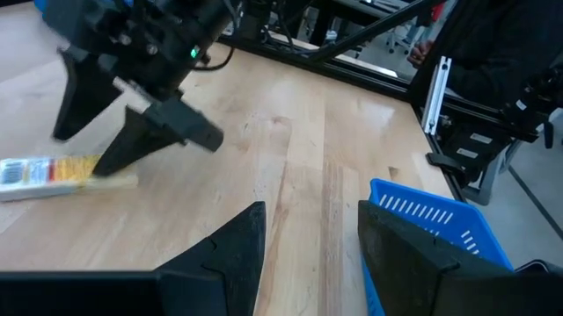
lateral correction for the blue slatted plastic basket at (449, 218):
right
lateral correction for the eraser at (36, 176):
left
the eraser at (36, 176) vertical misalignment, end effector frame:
down 3 centimetres
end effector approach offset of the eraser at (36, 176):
11 centimetres
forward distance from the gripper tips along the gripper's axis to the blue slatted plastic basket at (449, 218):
14 centimetres
